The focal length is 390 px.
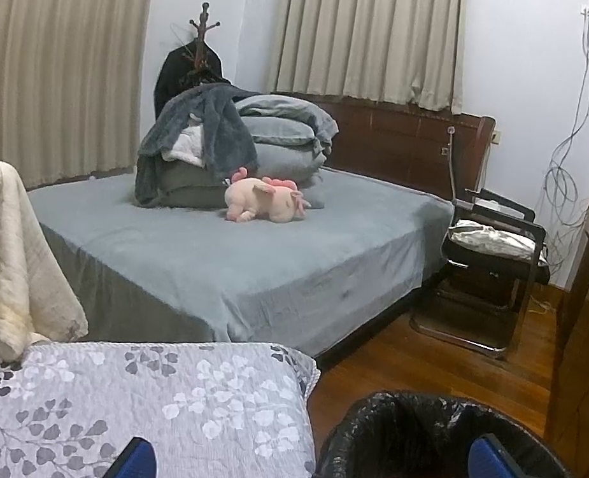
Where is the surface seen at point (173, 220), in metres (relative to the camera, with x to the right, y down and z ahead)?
(-0.439, -0.080, 1.386)

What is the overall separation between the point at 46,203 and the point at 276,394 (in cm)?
164.0

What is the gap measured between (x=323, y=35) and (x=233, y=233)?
7.030 ft

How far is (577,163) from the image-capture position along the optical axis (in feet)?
6.269

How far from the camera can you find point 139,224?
1.316 meters

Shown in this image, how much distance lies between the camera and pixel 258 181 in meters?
1.443

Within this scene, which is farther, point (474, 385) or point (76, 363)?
point (474, 385)

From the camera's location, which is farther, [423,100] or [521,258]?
[423,100]

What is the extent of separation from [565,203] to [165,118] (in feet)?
7.299

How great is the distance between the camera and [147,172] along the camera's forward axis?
62.27 inches

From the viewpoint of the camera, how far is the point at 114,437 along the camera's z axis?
38.9 cm

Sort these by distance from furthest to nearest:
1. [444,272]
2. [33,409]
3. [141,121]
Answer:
[141,121], [444,272], [33,409]

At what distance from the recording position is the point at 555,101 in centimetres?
193.2

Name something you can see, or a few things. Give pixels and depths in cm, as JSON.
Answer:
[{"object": "leaf-printed quilt", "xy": [89, 413], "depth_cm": 42.0}]

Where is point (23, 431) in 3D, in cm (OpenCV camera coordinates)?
(-35.3, 22.0, 36.4)

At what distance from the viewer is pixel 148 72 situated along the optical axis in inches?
105.72

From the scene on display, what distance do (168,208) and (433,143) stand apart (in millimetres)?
1695

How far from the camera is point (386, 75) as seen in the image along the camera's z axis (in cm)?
247.4
